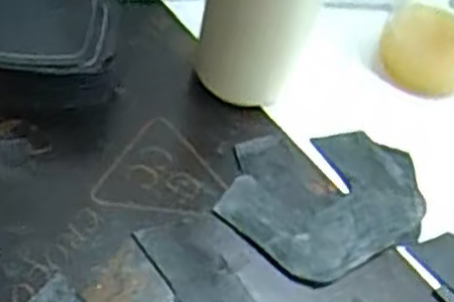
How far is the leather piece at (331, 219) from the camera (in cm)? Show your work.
Opposite edges: (211, 210), (425, 210)
True span ≈ 12.1 cm
Span in the image = 425 − 211 = 214 px
Focal length ≈ 750 px
Depth = focal length × true span ÷ span in the image = 750 × 12.1 ÷ 214 = 42.4 cm
